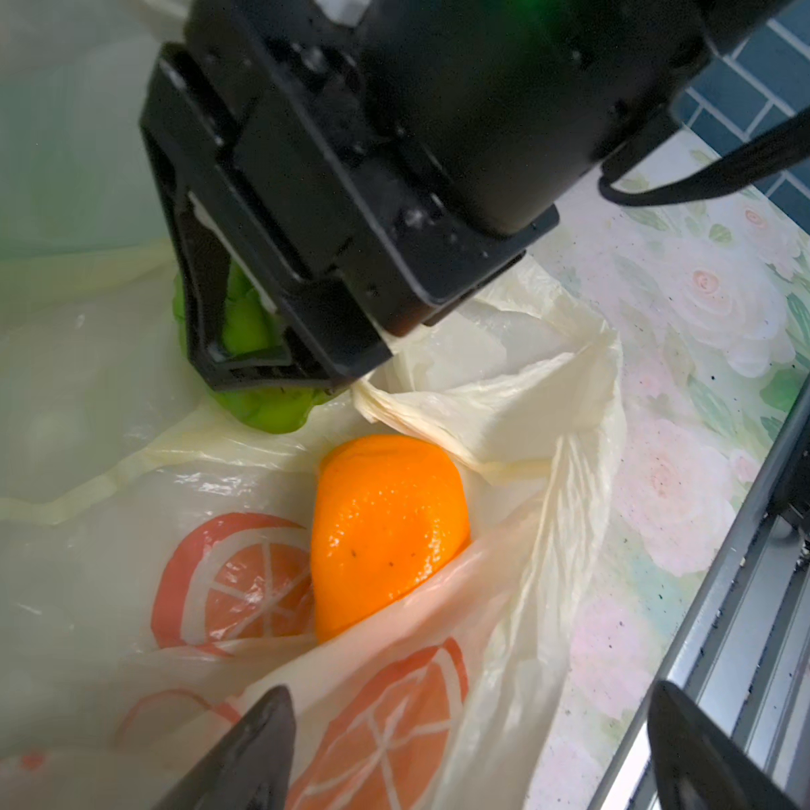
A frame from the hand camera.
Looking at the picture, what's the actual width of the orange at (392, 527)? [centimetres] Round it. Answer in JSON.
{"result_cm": 5}
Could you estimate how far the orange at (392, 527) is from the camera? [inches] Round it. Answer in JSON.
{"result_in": 6}
